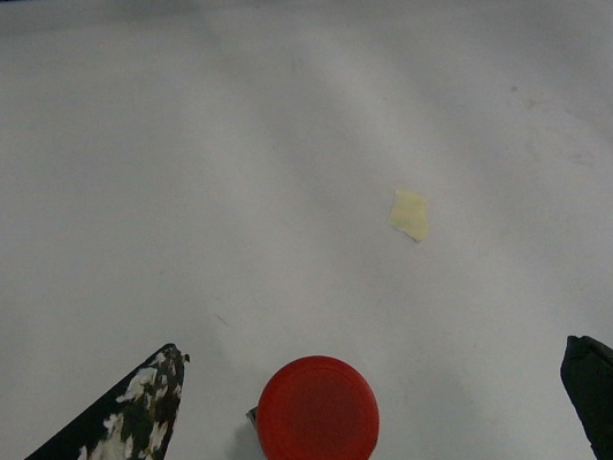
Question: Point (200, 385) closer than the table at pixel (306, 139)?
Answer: Yes.

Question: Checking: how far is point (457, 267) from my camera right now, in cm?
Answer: Looks like 26.1 centimetres.

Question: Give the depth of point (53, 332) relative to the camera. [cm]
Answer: 20.8 centimetres, roughly.

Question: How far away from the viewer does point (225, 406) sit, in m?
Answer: Point (225, 406) sits about 0.202 metres away.

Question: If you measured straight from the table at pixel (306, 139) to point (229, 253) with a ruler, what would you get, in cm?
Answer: Around 9.3 centimetres.

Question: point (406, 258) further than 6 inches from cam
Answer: Yes.

